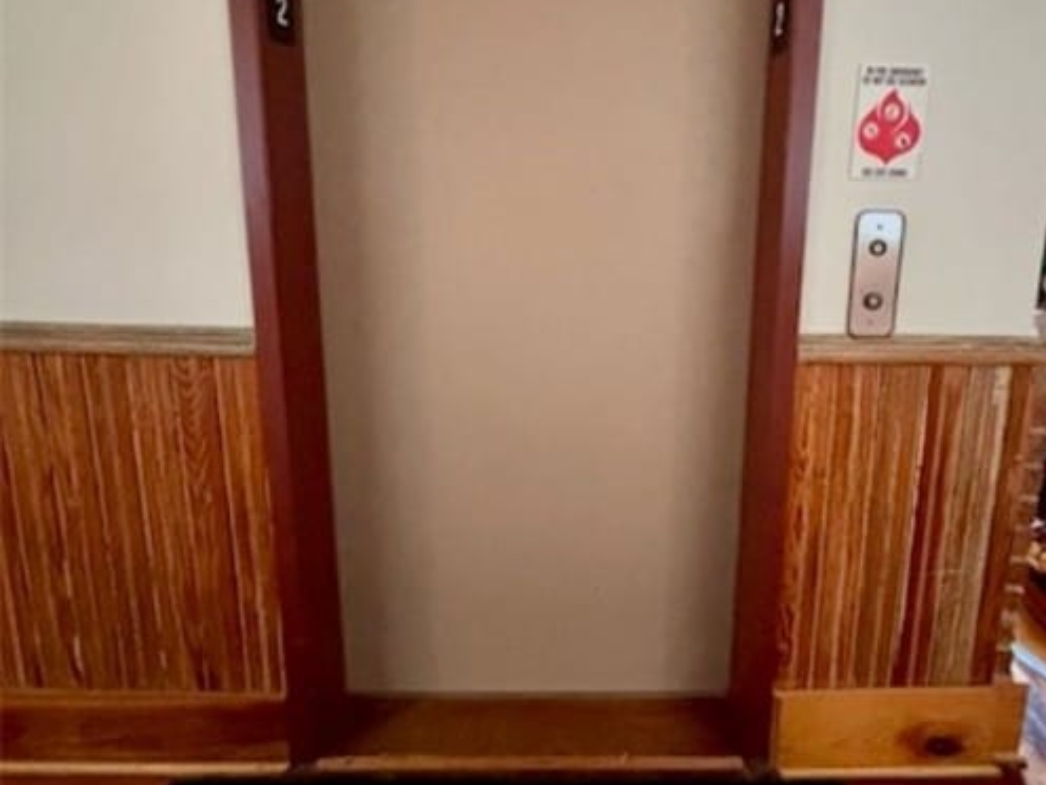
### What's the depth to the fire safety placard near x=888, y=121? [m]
1.521 metres or so.

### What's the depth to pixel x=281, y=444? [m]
1.606 metres or so.

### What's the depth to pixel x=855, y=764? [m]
1.748 metres or so.

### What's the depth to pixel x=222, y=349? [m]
1.566 metres or so.

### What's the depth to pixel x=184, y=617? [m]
1.677 metres or so.

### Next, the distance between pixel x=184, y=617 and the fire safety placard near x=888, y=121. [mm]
It's about 1583 millimetres.

